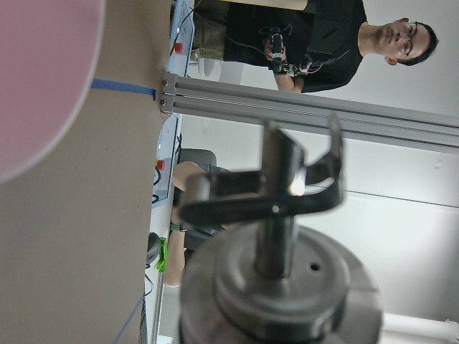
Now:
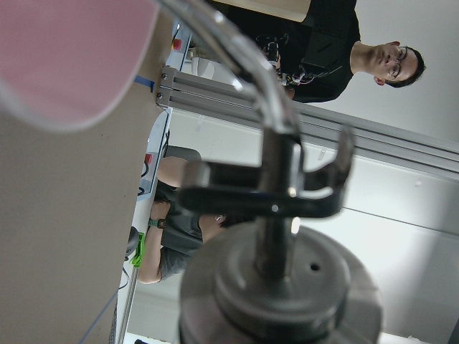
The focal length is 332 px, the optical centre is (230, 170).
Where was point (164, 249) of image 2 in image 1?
[188, 251]
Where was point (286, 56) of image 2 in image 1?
[291, 46]
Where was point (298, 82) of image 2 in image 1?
[306, 71]
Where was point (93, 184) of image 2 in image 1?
[103, 198]
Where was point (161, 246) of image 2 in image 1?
[185, 248]
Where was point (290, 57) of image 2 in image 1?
[296, 47]
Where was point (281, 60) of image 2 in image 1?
[286, 51]
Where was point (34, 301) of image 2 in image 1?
[55, 320]
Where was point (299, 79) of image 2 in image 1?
[306, 68]
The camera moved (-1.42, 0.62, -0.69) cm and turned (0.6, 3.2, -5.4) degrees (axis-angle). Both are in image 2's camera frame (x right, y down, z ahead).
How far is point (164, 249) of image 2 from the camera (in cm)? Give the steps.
Same point in image 1: (188, 251)
Lens distortion: small
Without the rotation = (188, 251) rotated by (-0.6, -3.2, 5.4) degrees = (161, 250)
Disparity in x = 161 - 164 = -3 px, too small to triangulate
Estimated depth ≈ 142.0 cm
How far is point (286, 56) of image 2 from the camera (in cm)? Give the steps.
Same point in image 1: (291, 46)
Lens distortion: small
Without the rotation = (291, 46) rotated by (-0.6, -3.2, 5.4) degrees = (283, 56)
Disparity in x = 283 - 286 = -3 px, too small to triangulate
Estimated depth ≈ 140.5 cm
